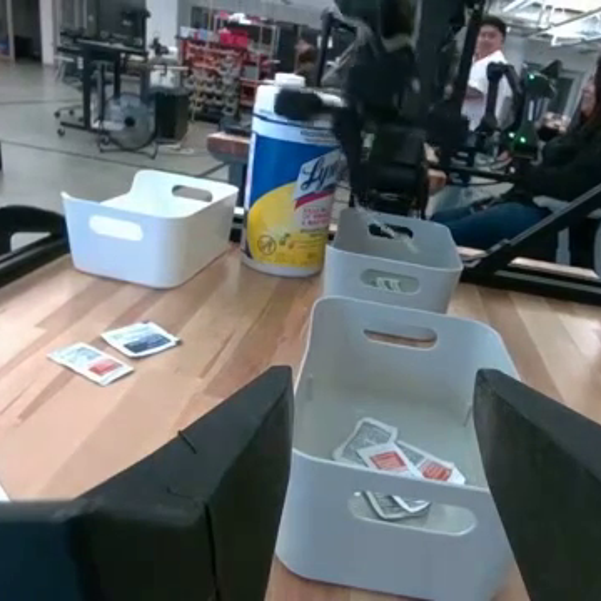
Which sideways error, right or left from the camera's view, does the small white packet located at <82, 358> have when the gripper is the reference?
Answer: left
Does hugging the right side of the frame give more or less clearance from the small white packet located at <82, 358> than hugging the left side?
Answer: more
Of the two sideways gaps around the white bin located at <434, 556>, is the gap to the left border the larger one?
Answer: yes
